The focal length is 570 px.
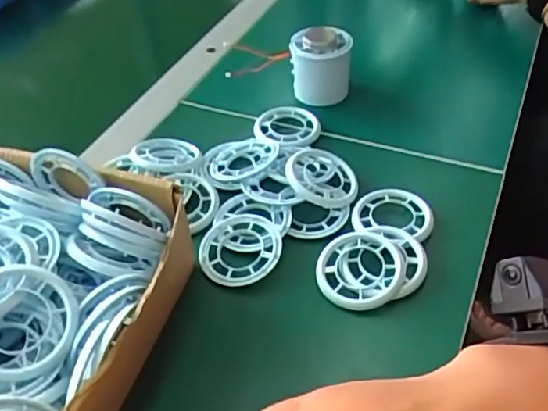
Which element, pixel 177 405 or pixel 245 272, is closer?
pixel 177 405

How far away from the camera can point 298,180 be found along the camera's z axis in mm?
422

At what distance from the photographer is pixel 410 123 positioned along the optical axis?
0.68 meters

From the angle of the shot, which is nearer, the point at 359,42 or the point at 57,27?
the point at 359,42

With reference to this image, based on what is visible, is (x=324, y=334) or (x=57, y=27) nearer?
(x=324, y=334)

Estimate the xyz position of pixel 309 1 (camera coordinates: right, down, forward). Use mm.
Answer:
(39, -223, 623)

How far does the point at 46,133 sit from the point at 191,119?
2.104 ft

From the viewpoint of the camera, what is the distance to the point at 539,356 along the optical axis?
0.944 ft

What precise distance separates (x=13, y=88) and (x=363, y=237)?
800 mm

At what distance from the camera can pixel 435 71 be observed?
0.68m

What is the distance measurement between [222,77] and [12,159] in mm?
226

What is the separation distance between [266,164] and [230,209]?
1.75 inches

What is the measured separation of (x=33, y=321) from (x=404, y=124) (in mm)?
490

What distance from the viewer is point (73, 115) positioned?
1.07m

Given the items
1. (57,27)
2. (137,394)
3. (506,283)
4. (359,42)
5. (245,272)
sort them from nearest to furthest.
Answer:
1. (506,283)
2. (137,394)
3. (245,272)
4. (359,42)
5. (57,27)

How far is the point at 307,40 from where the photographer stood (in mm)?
498

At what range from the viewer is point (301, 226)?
0.41 metres

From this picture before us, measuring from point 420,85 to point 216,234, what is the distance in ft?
1.19

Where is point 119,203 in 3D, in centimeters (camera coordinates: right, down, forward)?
(-9.6, -0.1, 35.5)

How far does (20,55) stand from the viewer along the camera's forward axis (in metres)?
0.91

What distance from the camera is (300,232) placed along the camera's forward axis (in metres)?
0.41

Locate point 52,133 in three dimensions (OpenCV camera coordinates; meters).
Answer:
(-0.424, -0.139, 1.095)

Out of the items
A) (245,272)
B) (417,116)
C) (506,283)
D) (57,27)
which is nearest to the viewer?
(506,283)
